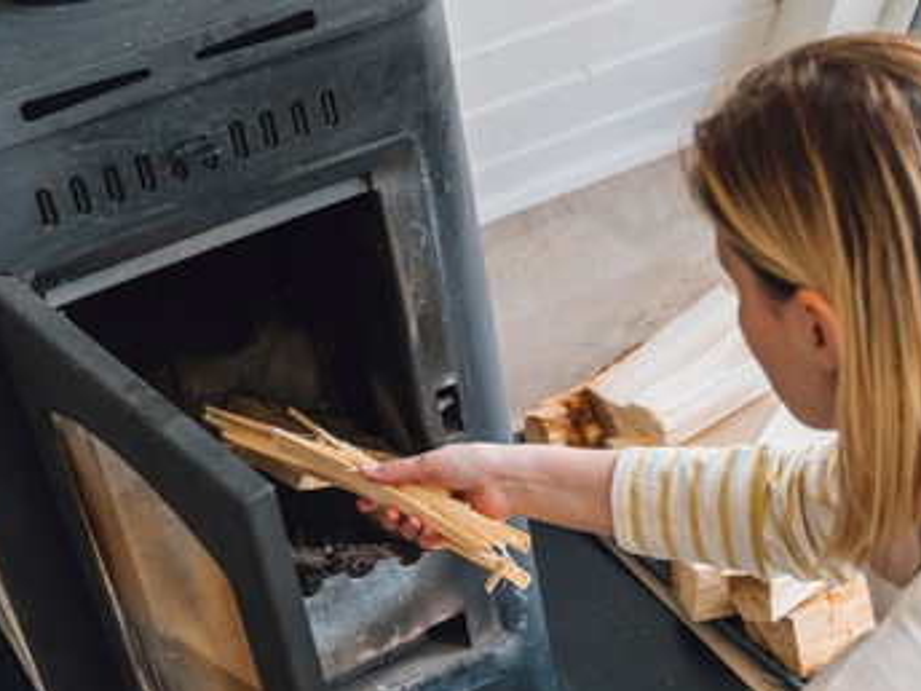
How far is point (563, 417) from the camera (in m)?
2.135
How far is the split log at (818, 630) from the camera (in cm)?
196.3
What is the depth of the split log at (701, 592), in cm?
201.4
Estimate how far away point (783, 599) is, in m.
1.927
